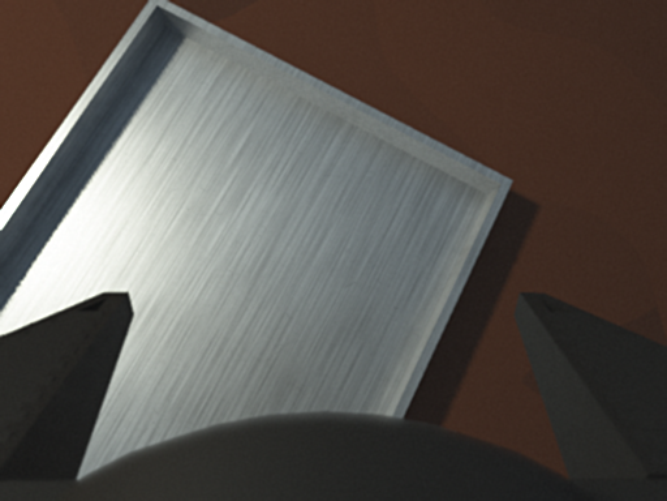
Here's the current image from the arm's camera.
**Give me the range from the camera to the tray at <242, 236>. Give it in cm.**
Approx. 20.3 centimeters.

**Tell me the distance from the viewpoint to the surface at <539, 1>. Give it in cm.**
Approx. 23.8 centimeters.

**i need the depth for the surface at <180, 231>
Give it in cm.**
Approx. 20.1 centimeters.

